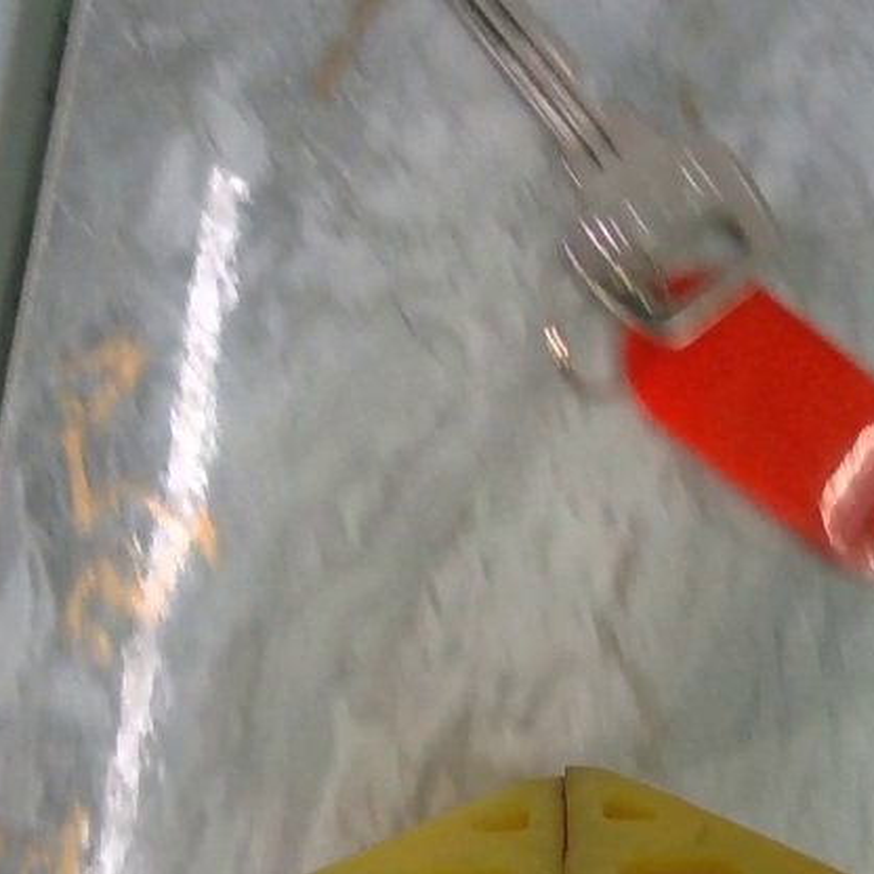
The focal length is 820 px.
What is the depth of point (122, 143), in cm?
9.4
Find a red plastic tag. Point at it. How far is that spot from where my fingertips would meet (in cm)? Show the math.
Where the fingertips would meet: at (564, 815), depth ≈ 9.3 cm
Red plastic tag: at (784, 414), depth ≈ 10.0 cm
Forward = object depth − fingertip depth = 10.0 − 9.3 = 0.7 cm
Right of the fingertips ≈ 2.7 cm
Down from the fingertips ≈ -4.6 cm
Straight-line distance = √(forward² + right² + down²) = √(0.7² + 2.7² + (-4.6)²) = 5.4 cm
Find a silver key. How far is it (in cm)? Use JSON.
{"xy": [658, 194], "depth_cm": 10.2}
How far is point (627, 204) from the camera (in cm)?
10.1
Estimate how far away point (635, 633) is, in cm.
10.0
